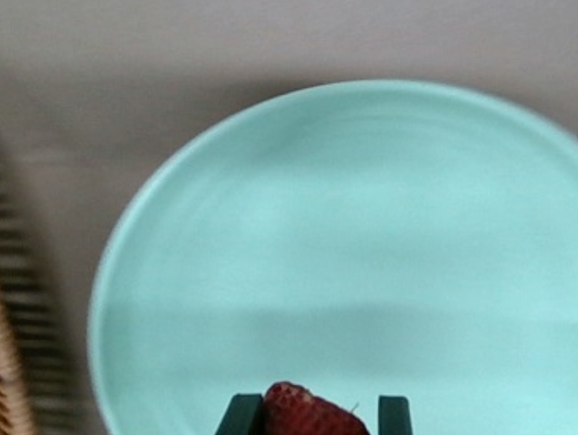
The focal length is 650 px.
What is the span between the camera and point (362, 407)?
24.9cm

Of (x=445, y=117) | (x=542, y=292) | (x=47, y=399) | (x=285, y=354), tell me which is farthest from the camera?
(x=47, y=399)

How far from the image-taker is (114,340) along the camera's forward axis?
9.27 inches

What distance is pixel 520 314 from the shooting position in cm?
23.0

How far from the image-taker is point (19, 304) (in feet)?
0.848

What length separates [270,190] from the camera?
0.741ft

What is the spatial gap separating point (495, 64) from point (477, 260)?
0.069 metres

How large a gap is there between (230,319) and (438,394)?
8.4 cm

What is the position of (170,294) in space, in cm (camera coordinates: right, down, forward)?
(-4.2, 2.7, 24.0)

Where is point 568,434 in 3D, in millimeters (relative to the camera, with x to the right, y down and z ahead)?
(105, 82, 236)

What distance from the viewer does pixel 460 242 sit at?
225 millimetres

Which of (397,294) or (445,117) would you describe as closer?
(445,117)

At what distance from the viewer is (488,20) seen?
0.203 m

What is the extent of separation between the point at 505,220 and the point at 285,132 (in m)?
0.082

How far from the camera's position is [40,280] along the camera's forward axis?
0.834 feet

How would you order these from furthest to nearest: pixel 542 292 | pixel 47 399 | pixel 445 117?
pixel 47 399 > pixel 542 292 > pixel 445 117

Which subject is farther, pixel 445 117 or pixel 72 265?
pixel 72 265

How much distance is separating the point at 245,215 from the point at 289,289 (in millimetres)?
32

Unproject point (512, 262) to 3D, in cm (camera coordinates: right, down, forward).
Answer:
(8.0, 1.6, 22.4)

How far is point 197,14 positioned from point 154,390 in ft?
0.447

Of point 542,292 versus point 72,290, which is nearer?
point 542,292

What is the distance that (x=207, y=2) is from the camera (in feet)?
0.698

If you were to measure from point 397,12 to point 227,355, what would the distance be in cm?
13.9
